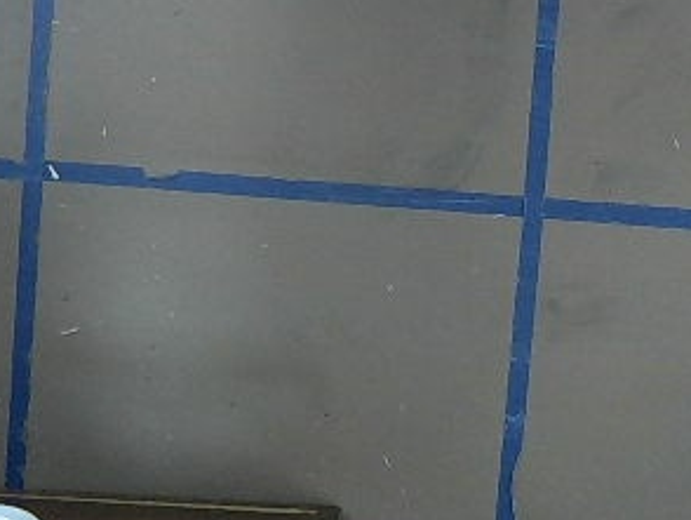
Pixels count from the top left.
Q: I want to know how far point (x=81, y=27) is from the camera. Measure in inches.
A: The camera is 21.4 inches from point (x=81, y=27).
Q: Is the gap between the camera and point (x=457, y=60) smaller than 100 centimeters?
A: Yes.
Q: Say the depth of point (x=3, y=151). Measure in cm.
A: I'd estimate 54.9 centimeters.
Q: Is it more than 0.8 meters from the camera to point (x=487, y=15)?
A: No.
